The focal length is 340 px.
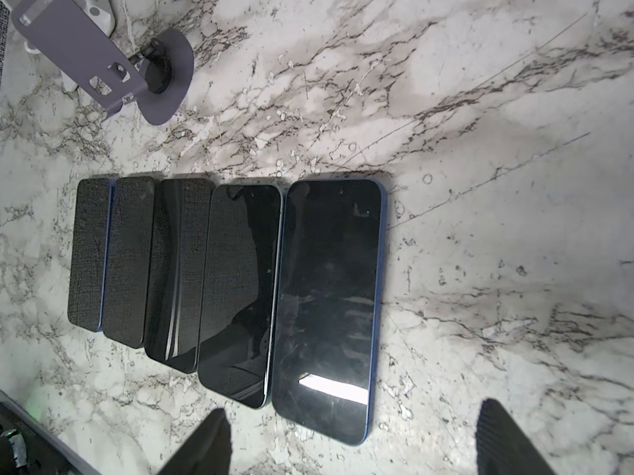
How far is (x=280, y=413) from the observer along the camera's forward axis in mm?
221

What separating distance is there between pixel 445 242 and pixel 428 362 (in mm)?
62

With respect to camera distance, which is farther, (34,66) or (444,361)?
(34,66)

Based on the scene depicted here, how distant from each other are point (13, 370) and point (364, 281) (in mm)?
522

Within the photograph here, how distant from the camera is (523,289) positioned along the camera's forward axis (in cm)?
15.7

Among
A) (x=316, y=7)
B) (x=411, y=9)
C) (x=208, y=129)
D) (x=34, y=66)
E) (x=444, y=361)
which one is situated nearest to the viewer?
(x=444, y=361)

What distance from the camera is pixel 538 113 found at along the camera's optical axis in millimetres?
159

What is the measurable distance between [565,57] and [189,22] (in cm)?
30.3

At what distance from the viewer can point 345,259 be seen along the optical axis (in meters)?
0.201

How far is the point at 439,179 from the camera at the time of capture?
0.601 feet

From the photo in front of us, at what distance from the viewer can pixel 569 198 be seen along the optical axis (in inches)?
5.91

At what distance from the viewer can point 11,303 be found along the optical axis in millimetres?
481

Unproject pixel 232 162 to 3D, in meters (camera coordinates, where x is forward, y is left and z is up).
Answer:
(0.273, 0.067, 0.057)

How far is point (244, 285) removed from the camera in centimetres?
24.5

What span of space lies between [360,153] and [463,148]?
0.205ft

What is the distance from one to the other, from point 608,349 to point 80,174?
0.491m

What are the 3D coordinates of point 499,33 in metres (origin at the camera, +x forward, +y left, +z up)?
(0.172, -0.097, 0.101)

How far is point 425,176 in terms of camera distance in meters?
0.188

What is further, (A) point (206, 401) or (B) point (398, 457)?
(A) point (206, 401)

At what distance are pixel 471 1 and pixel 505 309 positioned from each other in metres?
0.157

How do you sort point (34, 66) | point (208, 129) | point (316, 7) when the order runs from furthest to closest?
point (34, 66) → point (208, 129) → point (316, 7)

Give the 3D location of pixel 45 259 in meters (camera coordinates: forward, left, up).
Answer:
(0.436, 0.338, -0.027)

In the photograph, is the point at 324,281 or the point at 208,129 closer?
the point at 324,281
